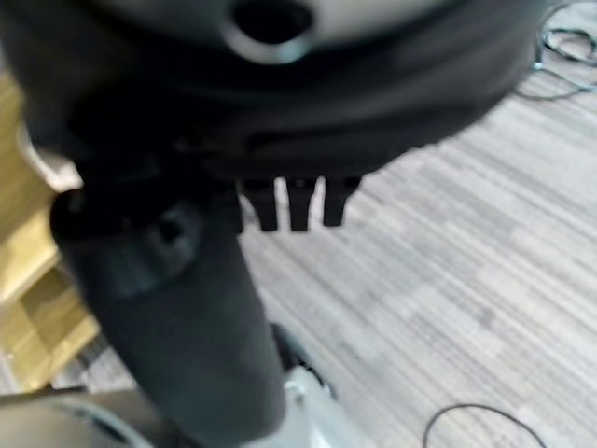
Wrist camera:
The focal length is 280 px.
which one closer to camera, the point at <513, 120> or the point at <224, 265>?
point at <224, 265>
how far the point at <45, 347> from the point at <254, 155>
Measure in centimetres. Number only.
65.2
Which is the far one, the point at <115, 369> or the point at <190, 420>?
point at <115, 369>
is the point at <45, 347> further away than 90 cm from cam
no
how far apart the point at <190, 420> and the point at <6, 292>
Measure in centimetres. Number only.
43.7
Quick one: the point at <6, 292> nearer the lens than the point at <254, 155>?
no
